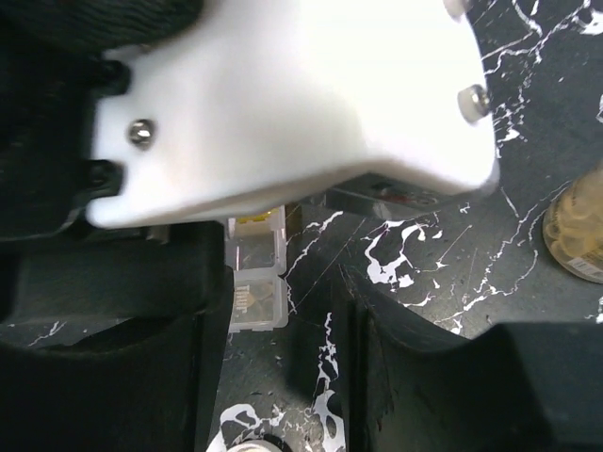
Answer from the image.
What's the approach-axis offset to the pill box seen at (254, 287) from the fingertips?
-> 1.7 cm
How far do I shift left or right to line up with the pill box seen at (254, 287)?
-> left 1.6 cm
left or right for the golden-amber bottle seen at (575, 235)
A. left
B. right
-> B.
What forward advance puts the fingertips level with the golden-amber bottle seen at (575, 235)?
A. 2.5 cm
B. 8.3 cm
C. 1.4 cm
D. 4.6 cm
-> C.
